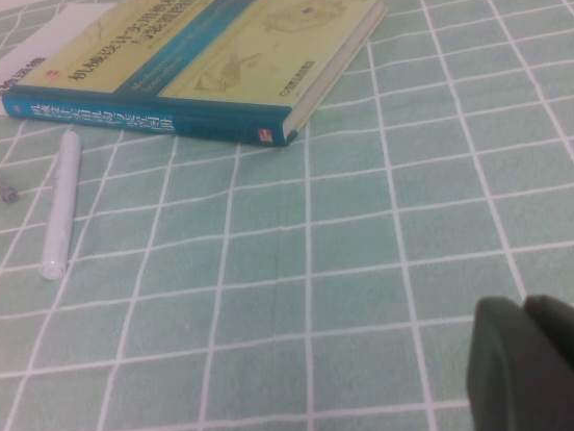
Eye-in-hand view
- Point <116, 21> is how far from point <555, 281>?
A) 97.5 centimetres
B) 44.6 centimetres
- B) 44.6 centimetres
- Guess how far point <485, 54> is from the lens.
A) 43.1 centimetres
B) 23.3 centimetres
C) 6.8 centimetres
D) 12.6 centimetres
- A) 43.1 centimetres
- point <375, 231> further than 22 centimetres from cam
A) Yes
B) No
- A) Yes
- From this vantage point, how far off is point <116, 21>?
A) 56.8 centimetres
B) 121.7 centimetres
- A) 56.8 centimetres
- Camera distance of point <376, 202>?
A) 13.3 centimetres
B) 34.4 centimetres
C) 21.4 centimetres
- B) 34.4 centimetres
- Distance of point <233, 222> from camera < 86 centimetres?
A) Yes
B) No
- A) Yes
